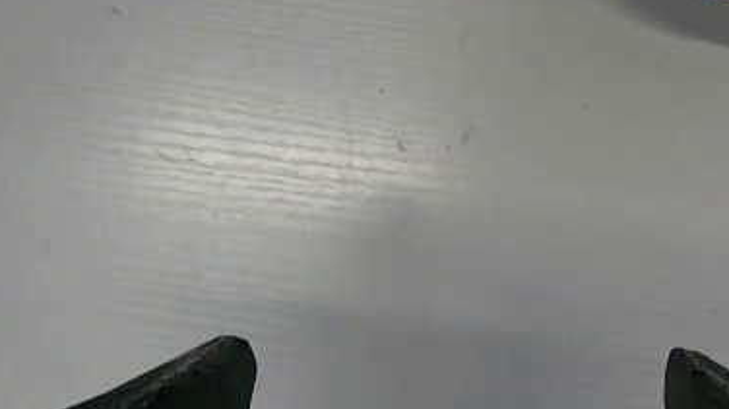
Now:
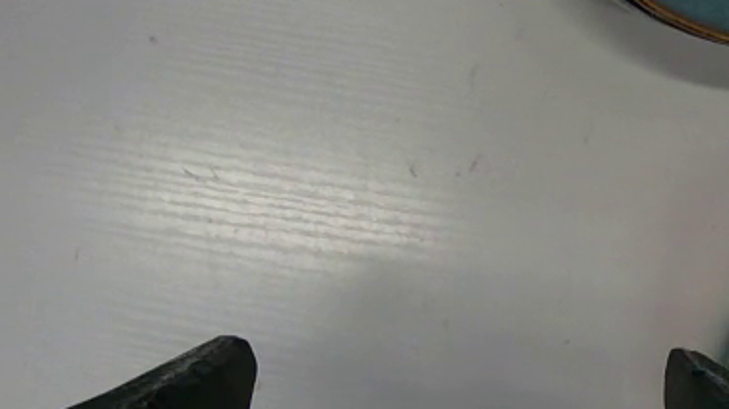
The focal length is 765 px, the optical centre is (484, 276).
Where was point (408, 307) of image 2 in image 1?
[399, 290]
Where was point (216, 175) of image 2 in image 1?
[190, 157]
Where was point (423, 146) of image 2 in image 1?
[411, 118]
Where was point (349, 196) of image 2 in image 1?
[334, 175]
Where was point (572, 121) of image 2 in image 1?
[571, 86]
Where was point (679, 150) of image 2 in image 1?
[686, 114]
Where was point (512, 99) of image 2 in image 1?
[505, 65]
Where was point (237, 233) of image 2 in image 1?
[216, 218]
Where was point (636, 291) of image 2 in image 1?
[642, 267]
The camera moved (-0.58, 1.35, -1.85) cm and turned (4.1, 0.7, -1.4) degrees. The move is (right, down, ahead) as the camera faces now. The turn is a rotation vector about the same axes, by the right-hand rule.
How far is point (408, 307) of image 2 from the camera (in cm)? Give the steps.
Match in image 1: (399, 290)
Lens distortion: small
With the camera's turn undone = (399, 290) rotated by (-4.1, -0.7, 1.4) degrees = (388, 343)
Shift in y = 343 - 307 = 36 px
Pixels from centre = 343 - 276 = 67 px
Depth = (focal length · move down - pixels from centre · move ahead) / shift = (765 · 1.35 - 67 · (-1.85)) / 36 = (1032.75 - (-123.95)) / 36 = 1156.7 / 36 = 32.1 cm
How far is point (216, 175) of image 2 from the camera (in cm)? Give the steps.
Match in image 1: (190, 157)
Lens distortion: small
With the camera's turn undone = (190, 157) rotated by (-4.1, -0.7, 1.4) degrees = (184, 205)
Shift in x = 184 - 216 = -32 px
Pixels from centre = 184 - 484 = -300 px
Depth = (focal length · move right - pixels from centre · move ahead) / shift = (765 · (-0.58) - (-300) · (-1.85)) / (-32) = (-443.7 - 555) / (-32) = -998.7 / (-32) = 31.2 cm
